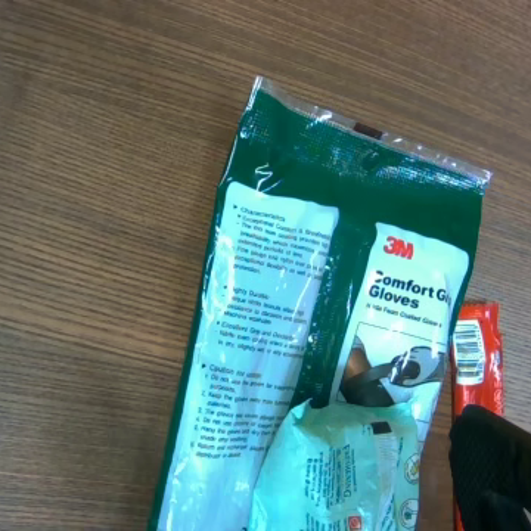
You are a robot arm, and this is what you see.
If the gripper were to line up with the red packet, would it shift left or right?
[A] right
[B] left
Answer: A
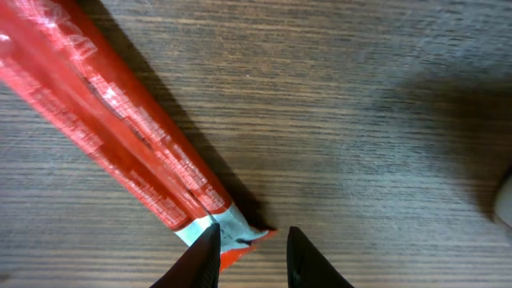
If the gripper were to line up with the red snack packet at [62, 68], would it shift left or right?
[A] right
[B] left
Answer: B
